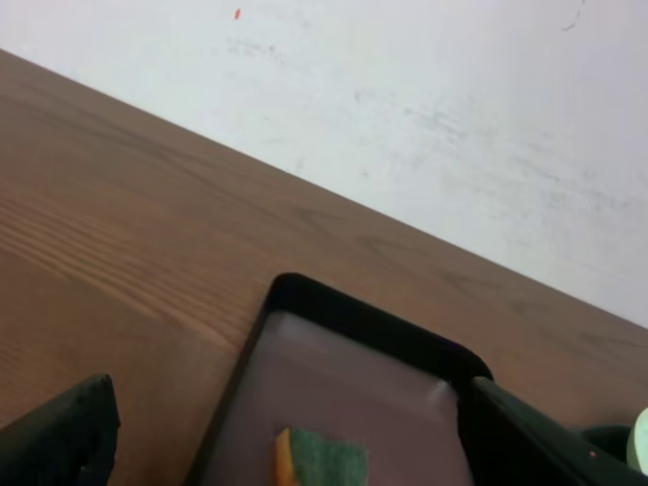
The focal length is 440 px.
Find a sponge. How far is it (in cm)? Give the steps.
Pixel: (317, 461)
Edges: (276, 456), (366, 456)
Span in pixels = 366 - 276 = 90 px
Real span ~ 5.5 cm
Depth = focal length * real span / span in pixels = 440 * 5.5 / 90 = 26.9 cm
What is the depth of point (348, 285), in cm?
43.8
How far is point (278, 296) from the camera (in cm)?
36.3
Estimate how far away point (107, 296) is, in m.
0.315
